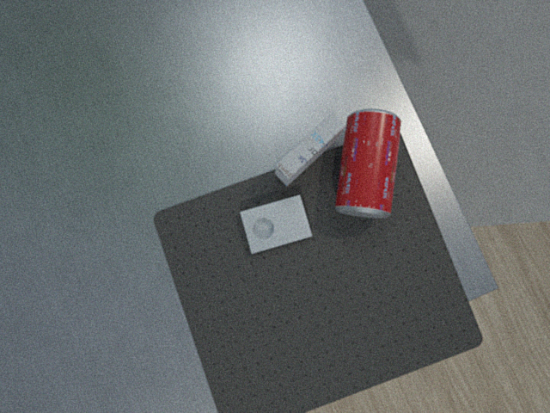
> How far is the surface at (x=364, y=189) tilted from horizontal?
around 12°
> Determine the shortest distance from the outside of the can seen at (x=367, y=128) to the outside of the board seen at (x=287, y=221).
around 3.8cm
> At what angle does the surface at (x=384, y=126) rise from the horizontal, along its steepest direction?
around 12°
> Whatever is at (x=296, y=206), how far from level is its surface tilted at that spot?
around 0°
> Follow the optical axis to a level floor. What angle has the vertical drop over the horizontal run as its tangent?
around 85°
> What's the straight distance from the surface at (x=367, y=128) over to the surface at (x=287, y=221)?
around 14.8cm
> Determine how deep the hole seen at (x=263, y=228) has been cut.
around 1.0cm
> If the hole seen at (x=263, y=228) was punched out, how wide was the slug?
around 2.7cm
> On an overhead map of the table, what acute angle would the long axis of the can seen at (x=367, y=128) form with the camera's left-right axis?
around 82°
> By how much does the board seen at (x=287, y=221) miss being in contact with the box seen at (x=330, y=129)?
around 1.6cm
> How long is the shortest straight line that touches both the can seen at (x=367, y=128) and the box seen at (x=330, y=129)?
around 0.5cm
